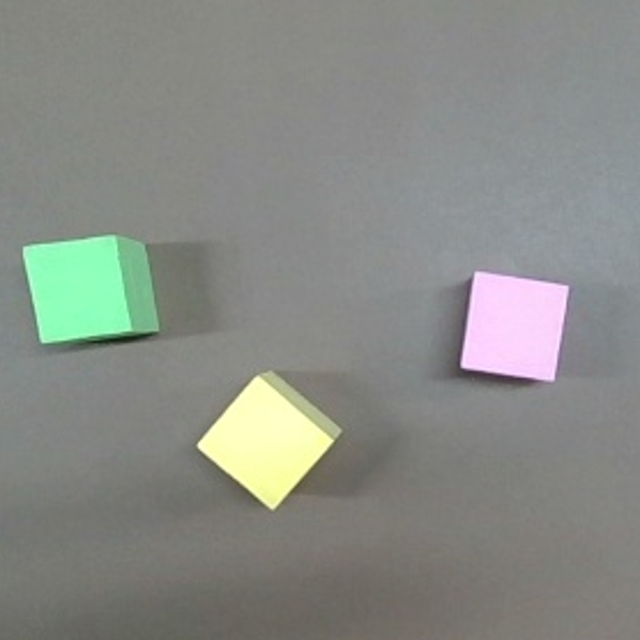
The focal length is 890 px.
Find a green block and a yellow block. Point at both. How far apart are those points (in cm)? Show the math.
Green block: at (90, 286), depth ≈ 54.6 cm
Yellow block: at (270, 436), depth ≈ 55.5 cm
Offset in the image plane ≈ 14.3 cm
Depth offset = 55.5 - 54.6 = 0.9 cm
Total distance = √(offset in the image plane² + depth offset²) = √(14.3² + 0.9²) = 14.3 cm
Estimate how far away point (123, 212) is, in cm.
60.0
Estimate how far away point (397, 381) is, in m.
0.614
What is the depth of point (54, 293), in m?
0.547
